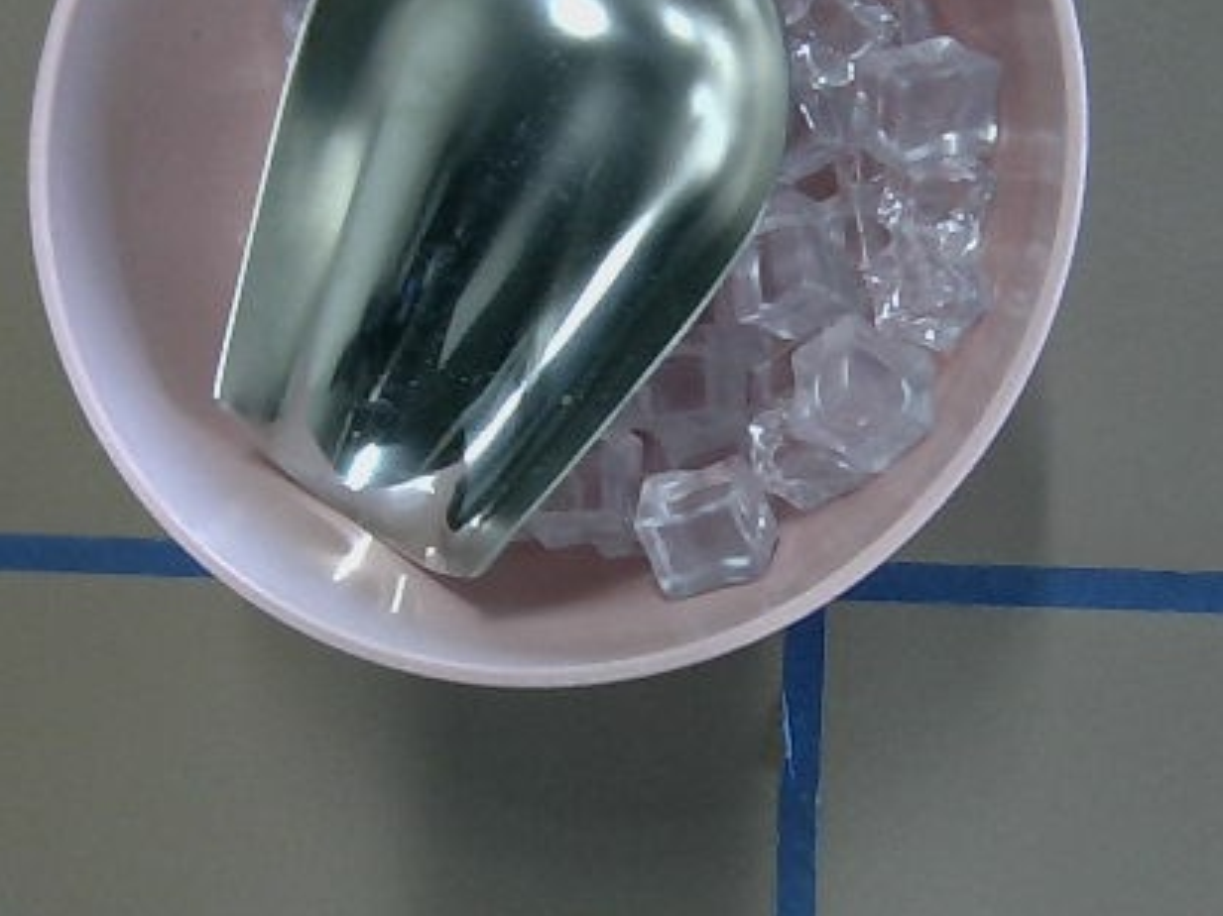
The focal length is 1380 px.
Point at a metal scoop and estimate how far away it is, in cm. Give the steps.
Location: (504, 159)
Endpoints: (281, 108), (748, 229)
Size in the image = sqrt((748 - 281)^2 + (229 - 108)^2) = 482 px
True size ≈ 9.7 cm
Distance from the camera = focal length * true size / size in the image = 1380 * 9.7 / 482 = 27.8 cm
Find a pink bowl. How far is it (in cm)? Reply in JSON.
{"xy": [114, 402], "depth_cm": 26.9}
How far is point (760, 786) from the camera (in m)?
0.340
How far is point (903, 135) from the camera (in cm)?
29.0
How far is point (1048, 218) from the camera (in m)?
0.252
